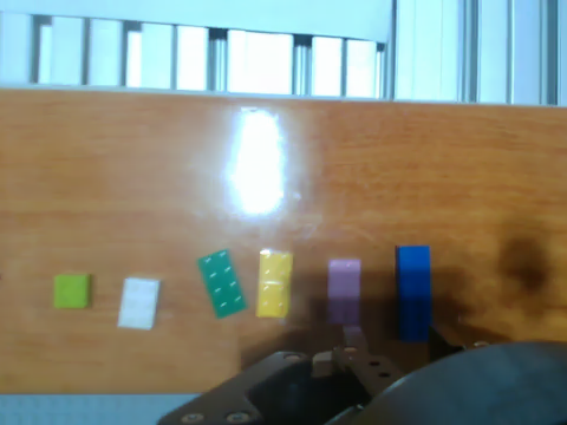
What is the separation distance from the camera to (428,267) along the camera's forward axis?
273 millimetres

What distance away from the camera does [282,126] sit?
28.3cm

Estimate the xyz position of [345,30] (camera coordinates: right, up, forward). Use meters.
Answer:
(0.034, 0.099, 0.288)

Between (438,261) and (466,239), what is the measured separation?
0.75 inches

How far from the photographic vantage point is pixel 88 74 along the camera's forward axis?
0.286m

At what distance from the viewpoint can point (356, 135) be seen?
284mm

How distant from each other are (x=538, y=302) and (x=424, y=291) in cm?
6.4

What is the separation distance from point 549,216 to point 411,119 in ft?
0.299

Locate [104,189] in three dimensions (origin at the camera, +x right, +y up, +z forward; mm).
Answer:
(-92, 12, 280)

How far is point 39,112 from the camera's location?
0.281 m

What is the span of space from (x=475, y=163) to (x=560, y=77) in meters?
0.070

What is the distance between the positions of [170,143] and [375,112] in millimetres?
109

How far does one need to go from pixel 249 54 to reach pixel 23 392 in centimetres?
20.9

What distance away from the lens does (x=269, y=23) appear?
0.943 feet

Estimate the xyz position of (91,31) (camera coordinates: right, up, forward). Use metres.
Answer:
(-0.101, 0.095, 0.287)

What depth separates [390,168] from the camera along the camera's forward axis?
0.929 ft

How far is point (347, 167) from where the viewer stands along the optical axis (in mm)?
283

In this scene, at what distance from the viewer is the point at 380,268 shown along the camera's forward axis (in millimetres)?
281
